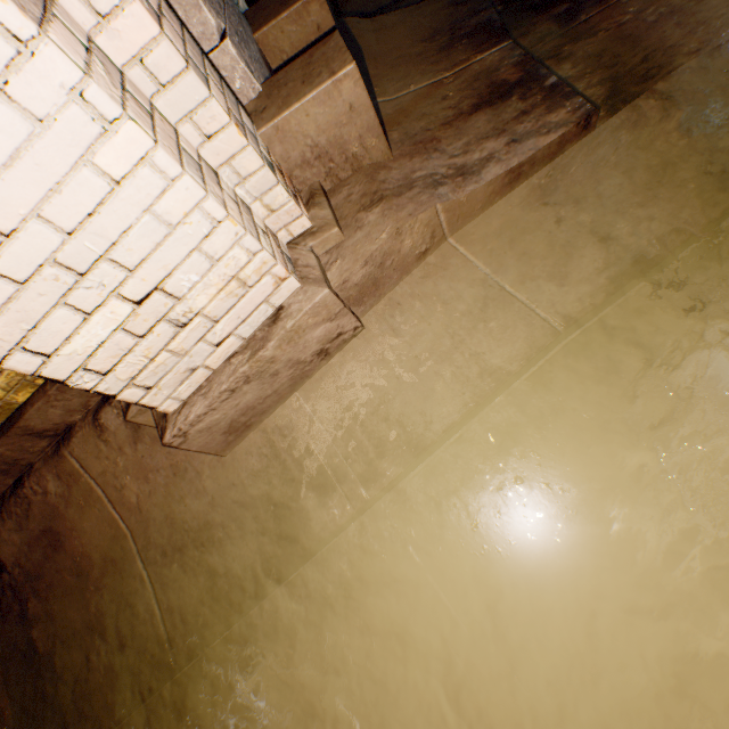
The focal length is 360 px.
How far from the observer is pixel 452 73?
82.6 inches

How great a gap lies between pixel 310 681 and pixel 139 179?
6.67 ft

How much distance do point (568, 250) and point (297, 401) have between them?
4.87 ft

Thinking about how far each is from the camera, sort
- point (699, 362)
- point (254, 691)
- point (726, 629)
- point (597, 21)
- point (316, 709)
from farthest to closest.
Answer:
point (597, 21), point (254, 691), point (316, 709), point (699, 362), point (726, 629)

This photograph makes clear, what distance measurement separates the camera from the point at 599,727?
3.92ft

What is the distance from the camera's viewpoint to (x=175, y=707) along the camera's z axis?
5.88 feet

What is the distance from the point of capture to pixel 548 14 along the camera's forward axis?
214 centimetres

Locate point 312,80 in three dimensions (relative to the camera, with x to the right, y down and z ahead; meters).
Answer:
(-0.22, -1.21, 1.56)

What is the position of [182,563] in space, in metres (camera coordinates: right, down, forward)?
(-0.94, 1.03, 1.89)

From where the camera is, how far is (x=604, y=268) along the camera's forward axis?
1.57 meters

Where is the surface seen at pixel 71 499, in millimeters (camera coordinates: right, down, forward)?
(-1693, 779, 2104)

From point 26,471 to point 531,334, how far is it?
2901 mm

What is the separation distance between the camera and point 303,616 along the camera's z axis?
1698 millimetres

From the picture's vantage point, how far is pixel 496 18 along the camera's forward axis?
2.14 meters

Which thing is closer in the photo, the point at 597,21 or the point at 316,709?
the point at 316,709

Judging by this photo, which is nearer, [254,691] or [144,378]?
[144,378]

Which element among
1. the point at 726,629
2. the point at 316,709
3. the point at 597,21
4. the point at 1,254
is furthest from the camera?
the point at 597,21

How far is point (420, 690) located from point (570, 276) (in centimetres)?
181

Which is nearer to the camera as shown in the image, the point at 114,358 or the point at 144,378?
the point at 114,358

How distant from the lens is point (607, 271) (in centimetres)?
157

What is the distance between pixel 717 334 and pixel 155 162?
208cm

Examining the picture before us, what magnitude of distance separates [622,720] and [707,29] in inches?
113

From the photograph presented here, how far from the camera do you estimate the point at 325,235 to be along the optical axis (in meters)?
1.69
